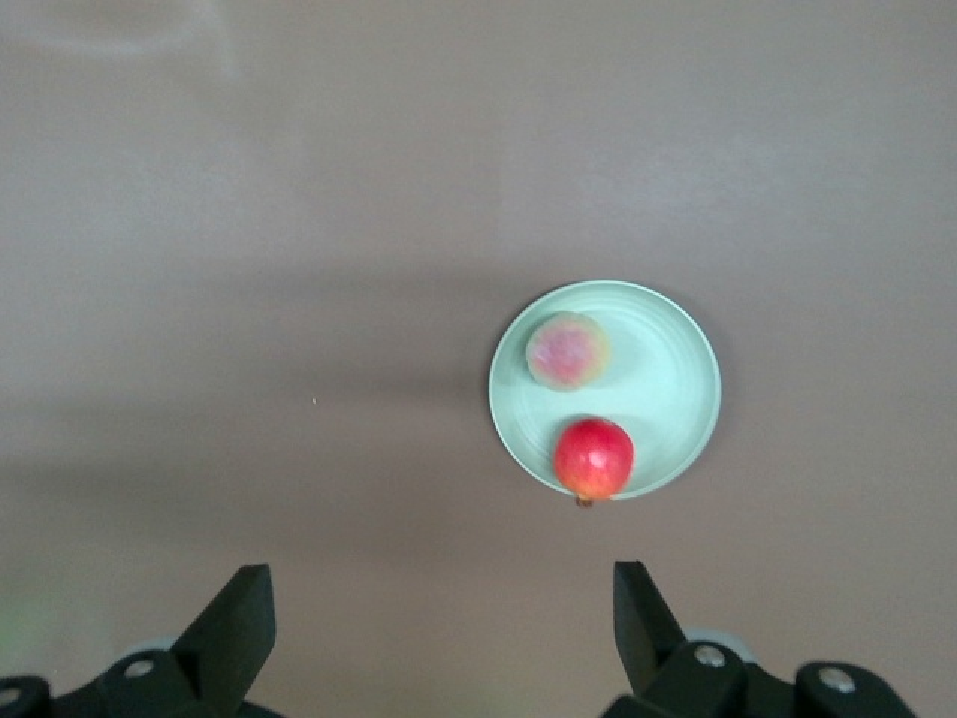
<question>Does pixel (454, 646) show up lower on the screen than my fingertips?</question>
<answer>Yes.</answer>
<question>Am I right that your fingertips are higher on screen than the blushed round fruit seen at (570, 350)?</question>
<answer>No.</answer>
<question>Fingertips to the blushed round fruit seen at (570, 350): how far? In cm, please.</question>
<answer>38.1 cm.</answer>
